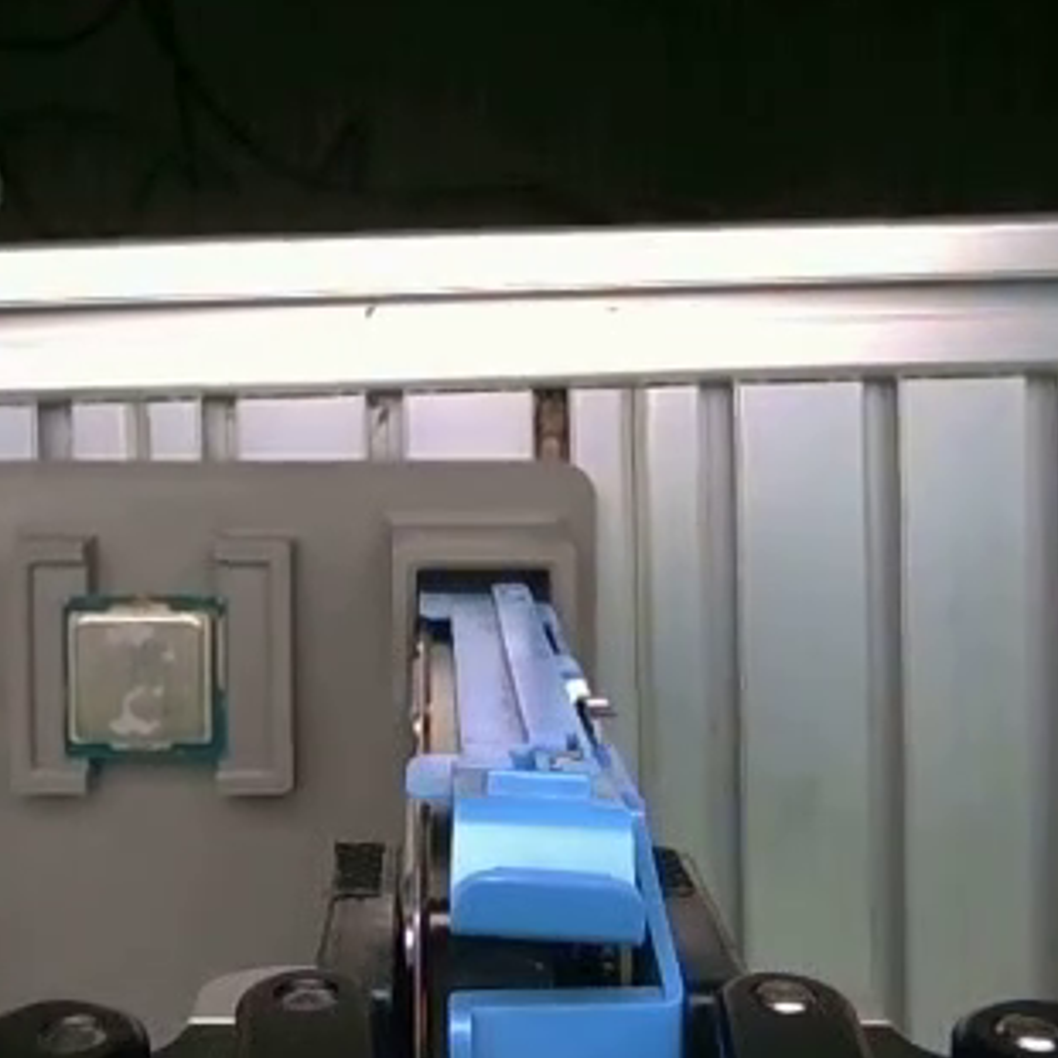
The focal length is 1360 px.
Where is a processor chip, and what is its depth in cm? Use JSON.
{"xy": [141, 653], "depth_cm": 30.7}
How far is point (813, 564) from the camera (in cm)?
32.8
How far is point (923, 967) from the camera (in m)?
0.331
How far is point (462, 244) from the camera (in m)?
0.325
